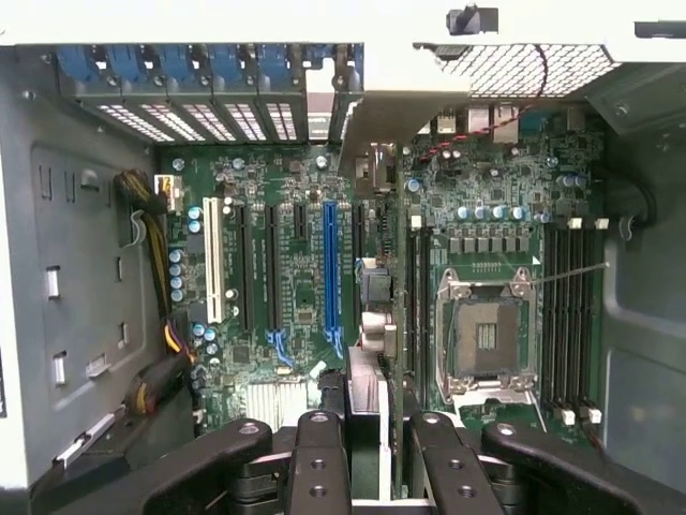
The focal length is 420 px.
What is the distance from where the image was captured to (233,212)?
29.9cm

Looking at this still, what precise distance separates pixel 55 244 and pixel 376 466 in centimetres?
16.5

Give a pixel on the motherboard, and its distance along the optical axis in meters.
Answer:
[300,291], 0.307 meters

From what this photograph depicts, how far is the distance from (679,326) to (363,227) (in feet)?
0.68

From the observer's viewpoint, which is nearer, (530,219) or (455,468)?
(455,468)

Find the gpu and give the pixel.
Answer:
(376, 322)

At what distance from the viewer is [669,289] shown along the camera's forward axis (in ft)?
0.87

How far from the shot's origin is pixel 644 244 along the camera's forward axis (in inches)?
11.19

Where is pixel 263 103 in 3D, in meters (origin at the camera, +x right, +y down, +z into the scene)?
(-0.039, -0.078, 0.206)

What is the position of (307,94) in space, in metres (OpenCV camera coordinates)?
(-0.016, -0.079, 0.198)

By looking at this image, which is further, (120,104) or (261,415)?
(261,415)

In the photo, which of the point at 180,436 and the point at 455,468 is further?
the point at 180,436

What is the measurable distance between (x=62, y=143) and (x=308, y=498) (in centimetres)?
19.4

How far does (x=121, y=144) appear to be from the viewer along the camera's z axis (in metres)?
0.25

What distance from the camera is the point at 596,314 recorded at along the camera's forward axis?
322mm

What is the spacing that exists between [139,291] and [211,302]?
0.05m

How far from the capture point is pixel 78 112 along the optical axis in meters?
0.20

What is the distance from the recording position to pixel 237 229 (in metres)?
0.30

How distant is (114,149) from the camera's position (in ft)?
0.78
